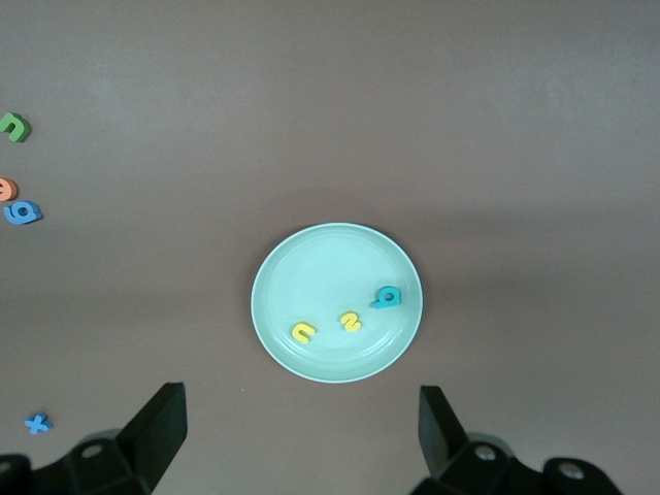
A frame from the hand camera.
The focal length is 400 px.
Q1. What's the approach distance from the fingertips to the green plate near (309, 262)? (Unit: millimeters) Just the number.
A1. 307

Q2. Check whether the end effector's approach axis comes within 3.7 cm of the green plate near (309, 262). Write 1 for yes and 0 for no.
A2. 1

